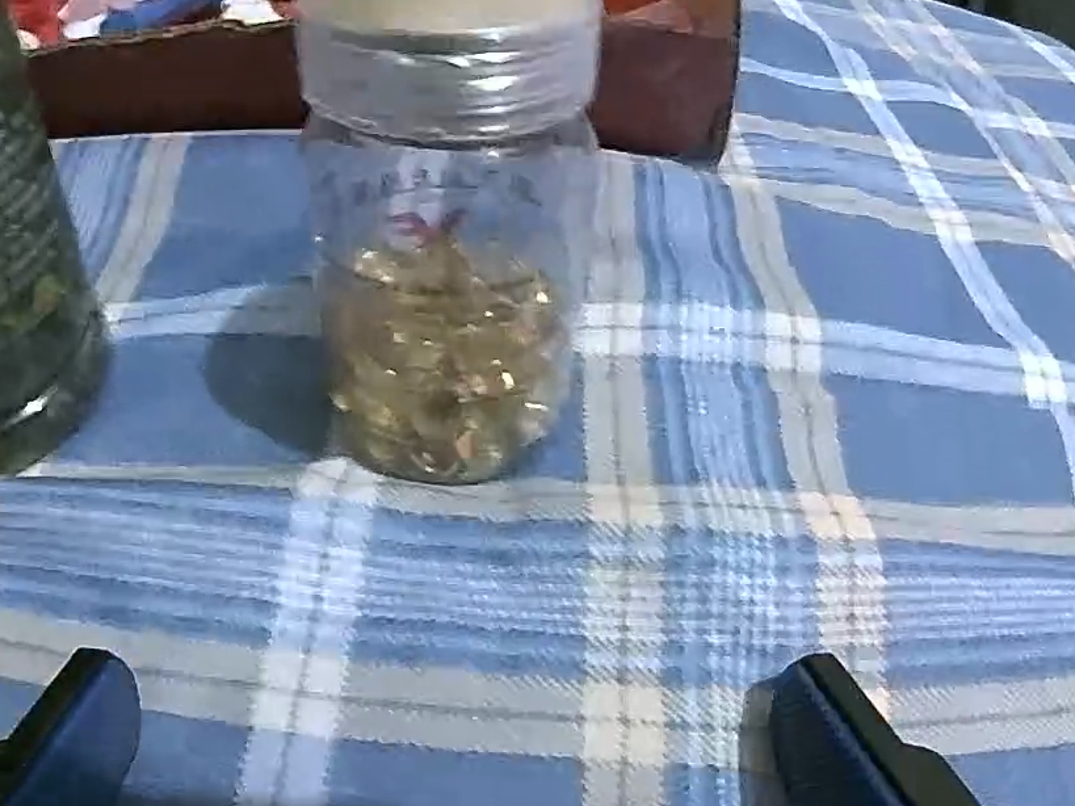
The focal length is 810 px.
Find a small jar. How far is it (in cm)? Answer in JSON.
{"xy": [445, 67], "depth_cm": 8.6}
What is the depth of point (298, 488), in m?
0.135
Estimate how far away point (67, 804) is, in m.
0.083
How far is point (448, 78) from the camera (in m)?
0.087
